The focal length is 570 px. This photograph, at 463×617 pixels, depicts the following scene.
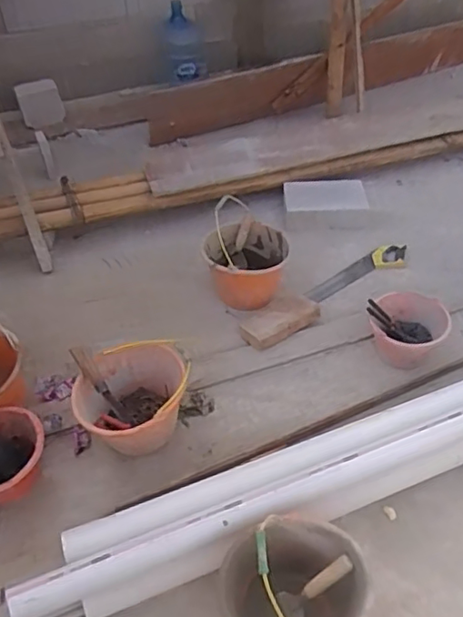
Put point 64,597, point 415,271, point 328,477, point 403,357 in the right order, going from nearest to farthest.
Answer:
point 64,597 < point 328,477 < point 403,357 < point 415,271

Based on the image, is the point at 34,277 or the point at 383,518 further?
the point at 34,277

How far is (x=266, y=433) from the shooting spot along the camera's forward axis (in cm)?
187.1

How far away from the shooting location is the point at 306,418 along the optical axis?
6.242 feet

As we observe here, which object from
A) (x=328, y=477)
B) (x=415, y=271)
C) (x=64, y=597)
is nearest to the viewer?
(x=64, y=597)

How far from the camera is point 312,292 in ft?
7.764

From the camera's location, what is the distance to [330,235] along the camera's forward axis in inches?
100.24

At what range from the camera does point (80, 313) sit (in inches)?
104.27

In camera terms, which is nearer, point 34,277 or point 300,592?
point 300,592

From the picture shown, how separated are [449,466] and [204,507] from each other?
27.74 inches

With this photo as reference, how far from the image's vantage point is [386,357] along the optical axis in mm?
1985

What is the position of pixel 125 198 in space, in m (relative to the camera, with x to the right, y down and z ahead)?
(-0.538, -0.556, 2.894)

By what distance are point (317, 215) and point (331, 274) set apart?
345mm

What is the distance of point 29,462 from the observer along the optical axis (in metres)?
1.699

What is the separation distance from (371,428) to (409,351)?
0.455 m

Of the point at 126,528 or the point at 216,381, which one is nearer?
the point at 126,528

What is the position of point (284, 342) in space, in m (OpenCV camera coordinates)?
(0.194, 0.124, 2.099)

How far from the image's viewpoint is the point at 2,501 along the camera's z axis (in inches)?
68.54

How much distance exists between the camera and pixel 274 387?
1.988 meters

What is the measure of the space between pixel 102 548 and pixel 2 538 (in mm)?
437

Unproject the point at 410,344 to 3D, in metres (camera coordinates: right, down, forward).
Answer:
(0.619, 0.123, 1.968)

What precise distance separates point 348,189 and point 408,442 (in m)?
1.507

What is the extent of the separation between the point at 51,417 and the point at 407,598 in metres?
1.214
